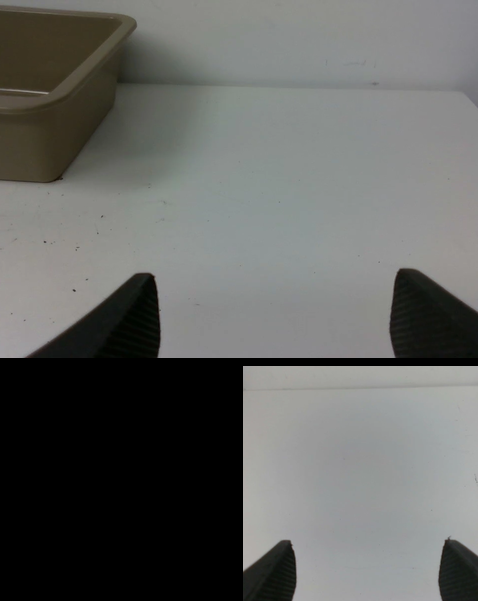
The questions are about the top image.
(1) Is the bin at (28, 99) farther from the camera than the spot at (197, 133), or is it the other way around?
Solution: The spot at (197, 133)
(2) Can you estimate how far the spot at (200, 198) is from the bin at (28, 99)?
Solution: 152 mm
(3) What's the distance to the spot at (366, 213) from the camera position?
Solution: 385 mm
